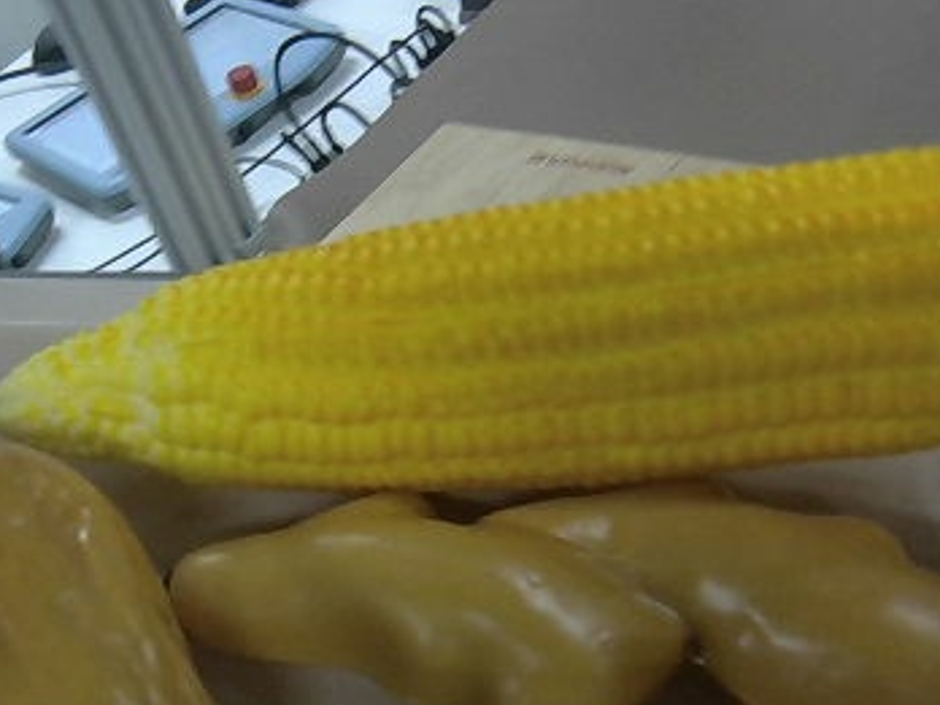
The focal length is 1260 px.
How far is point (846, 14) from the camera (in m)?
0.808
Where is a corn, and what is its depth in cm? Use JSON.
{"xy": [887, 301], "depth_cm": 18.3}
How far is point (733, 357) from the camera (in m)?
0.189
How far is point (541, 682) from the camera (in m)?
0.180
